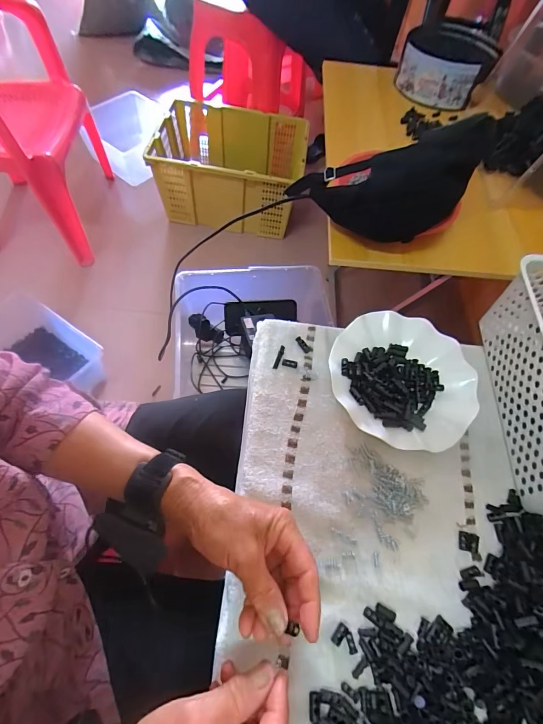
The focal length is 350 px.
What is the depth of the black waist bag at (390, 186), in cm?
47.1
